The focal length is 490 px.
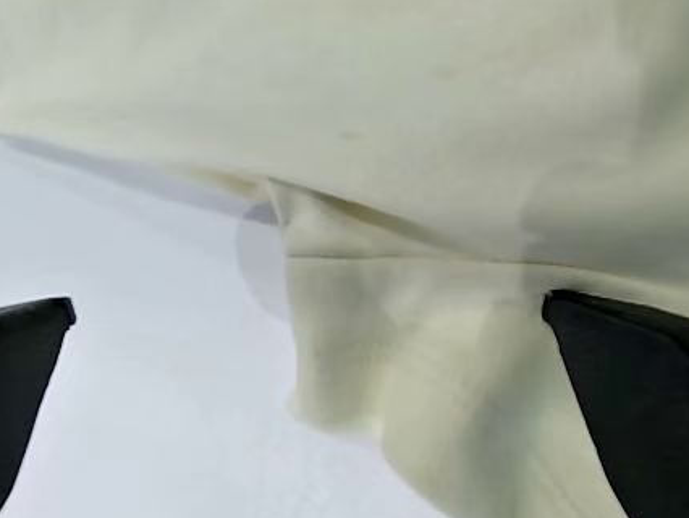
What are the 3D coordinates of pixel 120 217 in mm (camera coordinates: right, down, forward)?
(-82, -15, 183)

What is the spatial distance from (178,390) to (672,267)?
14.5 centimetres

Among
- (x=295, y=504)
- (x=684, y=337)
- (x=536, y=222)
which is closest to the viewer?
(x=684, y=337)

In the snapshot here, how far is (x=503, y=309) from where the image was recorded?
0.103m

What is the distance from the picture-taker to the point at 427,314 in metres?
0.112

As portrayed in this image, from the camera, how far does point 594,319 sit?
0.265ft

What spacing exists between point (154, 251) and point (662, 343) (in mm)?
156

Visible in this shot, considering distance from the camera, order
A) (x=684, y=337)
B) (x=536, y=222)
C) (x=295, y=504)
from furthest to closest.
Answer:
(x=295, y=504)
(x=536, y=222)
(x=684, y=337)

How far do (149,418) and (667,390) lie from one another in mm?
157

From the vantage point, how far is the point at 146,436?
168 millimetres

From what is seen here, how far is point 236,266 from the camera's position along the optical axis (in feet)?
0.519

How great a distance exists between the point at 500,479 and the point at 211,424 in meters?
0.094

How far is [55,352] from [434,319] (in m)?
0.079

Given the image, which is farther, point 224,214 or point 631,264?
point 224,214

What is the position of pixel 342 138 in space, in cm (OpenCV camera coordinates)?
(-0.1, -2.6, 10.8)

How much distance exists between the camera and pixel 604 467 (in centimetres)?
7.7

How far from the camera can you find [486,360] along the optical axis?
0.105 metres

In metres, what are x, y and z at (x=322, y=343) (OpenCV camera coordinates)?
(-0.005, 0.021, 0.119)

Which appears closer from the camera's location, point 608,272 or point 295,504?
point 608,272

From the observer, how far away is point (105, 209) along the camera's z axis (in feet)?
0.612

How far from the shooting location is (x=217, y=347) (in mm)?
159

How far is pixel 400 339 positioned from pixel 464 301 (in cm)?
1.8

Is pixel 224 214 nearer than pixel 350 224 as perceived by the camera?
No
